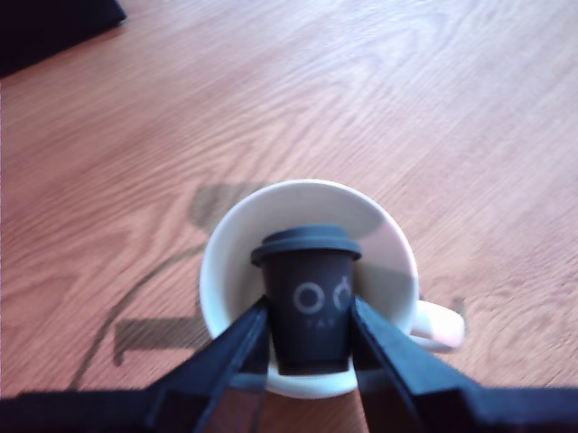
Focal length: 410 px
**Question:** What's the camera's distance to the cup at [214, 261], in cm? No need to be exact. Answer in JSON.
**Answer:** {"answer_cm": 16}

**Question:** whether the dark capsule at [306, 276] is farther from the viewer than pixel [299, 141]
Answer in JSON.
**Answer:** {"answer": false}

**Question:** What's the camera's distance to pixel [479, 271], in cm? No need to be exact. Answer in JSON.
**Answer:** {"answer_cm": 24}

